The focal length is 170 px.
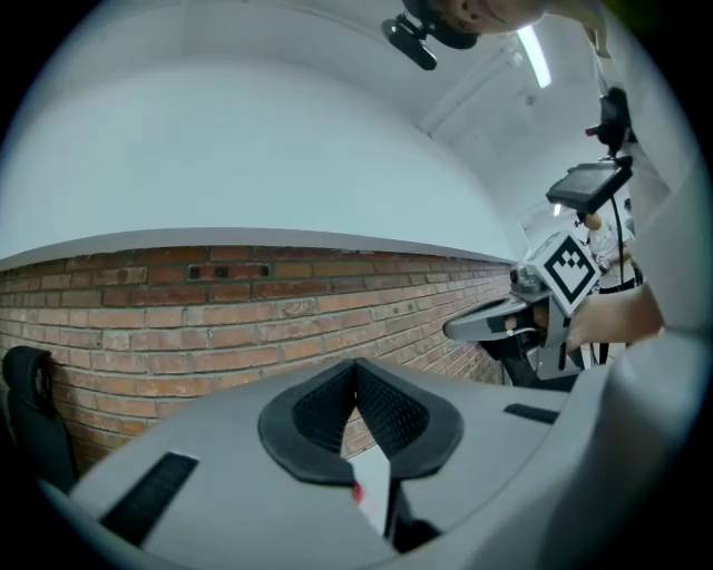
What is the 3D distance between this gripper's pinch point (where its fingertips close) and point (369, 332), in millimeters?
460

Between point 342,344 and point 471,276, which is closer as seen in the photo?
point 342,344

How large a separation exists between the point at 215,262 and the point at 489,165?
3663 millimetres

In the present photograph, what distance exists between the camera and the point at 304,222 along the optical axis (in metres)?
0.381

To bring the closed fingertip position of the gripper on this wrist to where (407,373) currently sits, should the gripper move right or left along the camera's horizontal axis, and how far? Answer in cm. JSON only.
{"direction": "right", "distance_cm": 2.0}

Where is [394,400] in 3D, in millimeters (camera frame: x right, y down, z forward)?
(19, 57, 71)

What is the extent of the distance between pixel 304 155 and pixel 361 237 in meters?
0.316

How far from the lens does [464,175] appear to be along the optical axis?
137.5 centimetres

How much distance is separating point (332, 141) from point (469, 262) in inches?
46.64

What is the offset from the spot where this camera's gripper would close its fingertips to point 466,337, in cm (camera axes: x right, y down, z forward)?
(11.1, 0.6, 4.8)

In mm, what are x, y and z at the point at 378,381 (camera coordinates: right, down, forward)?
(12, 53, 82)

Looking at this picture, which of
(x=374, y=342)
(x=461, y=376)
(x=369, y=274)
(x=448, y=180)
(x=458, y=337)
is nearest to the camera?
(x=458, y=337)

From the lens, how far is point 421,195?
719mm

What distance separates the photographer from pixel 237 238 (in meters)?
0.348

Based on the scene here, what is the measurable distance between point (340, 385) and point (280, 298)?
0.405 metres

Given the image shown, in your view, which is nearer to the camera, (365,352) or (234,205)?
(234,205)

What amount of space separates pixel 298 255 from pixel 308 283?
9.3 centimetres

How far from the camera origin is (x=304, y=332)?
1.486 ft

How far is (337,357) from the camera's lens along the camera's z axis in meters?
0.476

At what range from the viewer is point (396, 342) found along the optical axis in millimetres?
595

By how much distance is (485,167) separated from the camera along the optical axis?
2.090 meters

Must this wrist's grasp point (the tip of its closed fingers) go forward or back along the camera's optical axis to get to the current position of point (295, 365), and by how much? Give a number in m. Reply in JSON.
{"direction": "forward", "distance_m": 0.304}

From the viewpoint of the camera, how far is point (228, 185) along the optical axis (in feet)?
0.994

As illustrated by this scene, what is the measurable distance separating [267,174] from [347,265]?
1.201 ft

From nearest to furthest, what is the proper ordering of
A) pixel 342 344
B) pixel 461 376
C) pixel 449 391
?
pixel 449 391 → pixel 342 344 → pixel 461 376

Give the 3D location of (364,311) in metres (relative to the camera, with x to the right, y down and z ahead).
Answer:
(0.031, 0.096, 0.568)

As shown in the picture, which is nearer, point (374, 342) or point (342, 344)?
point (342, 344)
